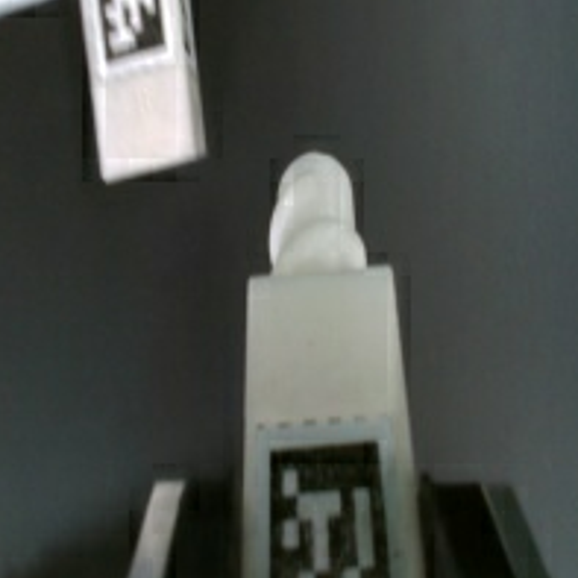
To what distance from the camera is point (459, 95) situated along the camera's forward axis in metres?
0.190

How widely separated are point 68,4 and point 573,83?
0.205 m

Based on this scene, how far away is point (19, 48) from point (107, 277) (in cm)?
5.8

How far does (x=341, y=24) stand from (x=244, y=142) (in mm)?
47

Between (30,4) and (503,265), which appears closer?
(30,4)

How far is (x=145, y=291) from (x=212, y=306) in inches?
1.07

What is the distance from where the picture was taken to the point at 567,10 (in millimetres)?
190

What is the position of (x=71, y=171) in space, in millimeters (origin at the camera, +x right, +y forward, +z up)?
(-85, 183, 26)

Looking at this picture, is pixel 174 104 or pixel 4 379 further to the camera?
pixel 4 379

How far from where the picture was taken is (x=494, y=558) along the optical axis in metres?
0.072

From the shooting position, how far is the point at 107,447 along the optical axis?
0.194 metres

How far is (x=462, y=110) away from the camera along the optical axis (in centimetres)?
19.1

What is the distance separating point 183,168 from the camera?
0.186 meters

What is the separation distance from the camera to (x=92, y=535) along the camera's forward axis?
7.75 inches

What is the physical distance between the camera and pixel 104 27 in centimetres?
15.2

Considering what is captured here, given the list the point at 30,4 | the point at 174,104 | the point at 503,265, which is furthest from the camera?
the point at 503,265

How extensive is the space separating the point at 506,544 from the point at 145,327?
15.0cm

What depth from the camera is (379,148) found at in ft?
0.623

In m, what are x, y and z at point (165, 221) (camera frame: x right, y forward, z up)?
(-0.050, 0.187, 0.015)

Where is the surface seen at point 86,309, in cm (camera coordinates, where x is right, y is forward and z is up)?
(-8.1, 18.8, -0.5)

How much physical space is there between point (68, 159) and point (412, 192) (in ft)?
0.452

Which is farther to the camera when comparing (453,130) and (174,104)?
(453,130)

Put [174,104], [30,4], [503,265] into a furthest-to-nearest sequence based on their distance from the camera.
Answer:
[503,265], [30,4], [174,104]
